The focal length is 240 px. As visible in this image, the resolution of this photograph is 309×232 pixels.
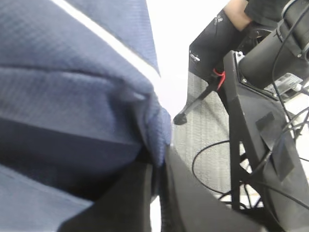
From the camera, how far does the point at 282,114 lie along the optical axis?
438 mm

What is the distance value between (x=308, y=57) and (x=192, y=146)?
830mm

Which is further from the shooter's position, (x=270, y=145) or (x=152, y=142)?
(x=270, y=145)

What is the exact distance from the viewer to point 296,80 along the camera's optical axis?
1.385 ft

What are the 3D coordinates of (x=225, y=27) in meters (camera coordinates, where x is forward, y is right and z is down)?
(1.070, 0.313, -0.390)

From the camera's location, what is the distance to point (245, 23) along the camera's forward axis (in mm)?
1002

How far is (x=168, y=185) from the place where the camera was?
0.09 m

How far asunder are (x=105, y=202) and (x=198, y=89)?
1.28 meters

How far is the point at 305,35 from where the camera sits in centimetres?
35.3

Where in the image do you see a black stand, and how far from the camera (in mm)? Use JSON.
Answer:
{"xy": [253, 135], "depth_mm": 376}

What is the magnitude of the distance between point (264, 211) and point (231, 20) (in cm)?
89.3

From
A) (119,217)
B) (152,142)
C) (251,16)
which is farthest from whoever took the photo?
(251,16)

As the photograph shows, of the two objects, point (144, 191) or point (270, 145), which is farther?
point (270, 145)

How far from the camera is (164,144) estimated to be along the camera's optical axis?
4.10 inches

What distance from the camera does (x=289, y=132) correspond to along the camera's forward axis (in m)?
0.42

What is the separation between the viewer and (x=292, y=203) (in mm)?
341

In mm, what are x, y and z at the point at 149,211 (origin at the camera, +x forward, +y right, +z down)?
(66, -1, 25)
